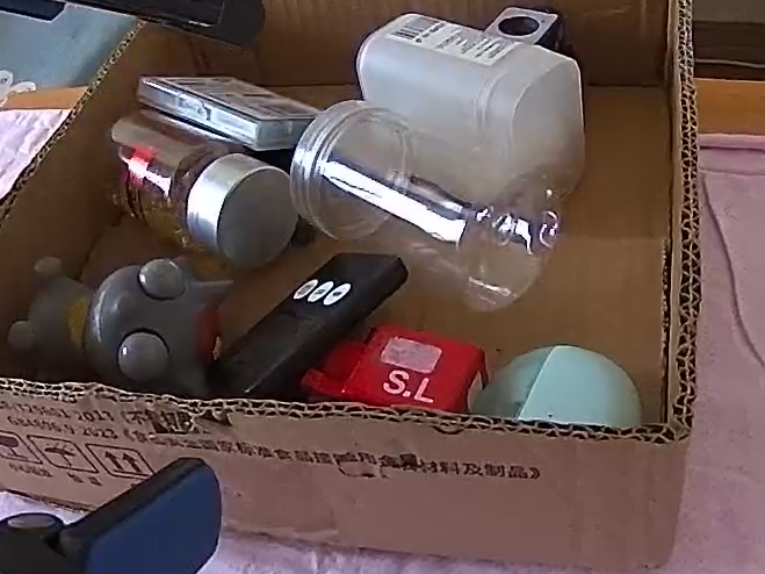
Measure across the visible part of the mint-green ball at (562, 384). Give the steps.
True size ~ 4.7 cm
Edge pixels: (487, 379), (638, 390)
Size in the image = sqrt((638 - 487)**2 + (390 - 379)**2) = 151 px
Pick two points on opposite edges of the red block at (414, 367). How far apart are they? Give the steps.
True size ~ 5.2 cm
Edge pixels: (323, 359), (485, 374)
Size in the image = sqrt((485 - 323)**2 + (374 - 359)**2) = 163 px
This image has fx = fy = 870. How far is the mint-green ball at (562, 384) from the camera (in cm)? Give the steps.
Distance = focal length * true size / size in the image = 870 * 4.7 / 151 = 27.1 cm
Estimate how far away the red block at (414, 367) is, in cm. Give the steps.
Distance = focal length * true size / size in the image = 870 * 5.2 / 163 = 27.8 cm
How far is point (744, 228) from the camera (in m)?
0.350
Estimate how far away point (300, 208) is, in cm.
32.0
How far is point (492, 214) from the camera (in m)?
0.295
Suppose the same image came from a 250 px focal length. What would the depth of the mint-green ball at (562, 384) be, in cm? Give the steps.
Distance = focal length * true size / size in the image = 250 * 4.7 / 151 = 7.8 cm
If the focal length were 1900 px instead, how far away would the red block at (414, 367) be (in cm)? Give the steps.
Distance = focal length * true size / size in the image = 1900 * 5.2 / 163 = 60.6 cm
